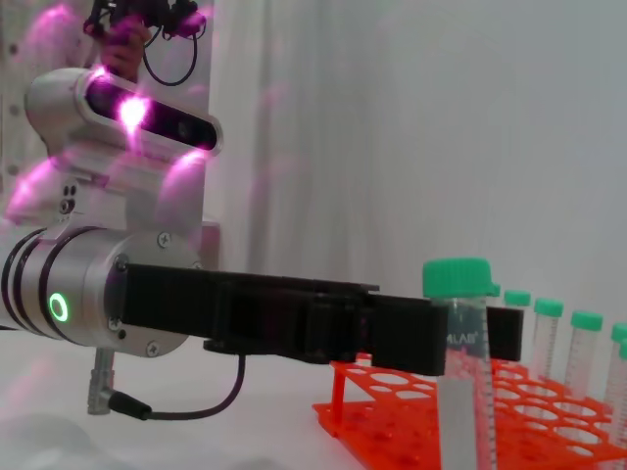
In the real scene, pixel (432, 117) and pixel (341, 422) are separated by 22 inches, point to point.
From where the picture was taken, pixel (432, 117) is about 35 inches away.
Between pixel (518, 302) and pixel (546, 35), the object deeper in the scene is pixel (546, 35).
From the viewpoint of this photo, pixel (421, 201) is 36 inches away.
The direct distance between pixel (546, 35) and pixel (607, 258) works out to 11 inches.
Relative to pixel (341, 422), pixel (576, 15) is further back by 8 inches.
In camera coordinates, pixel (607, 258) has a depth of 24 inches.
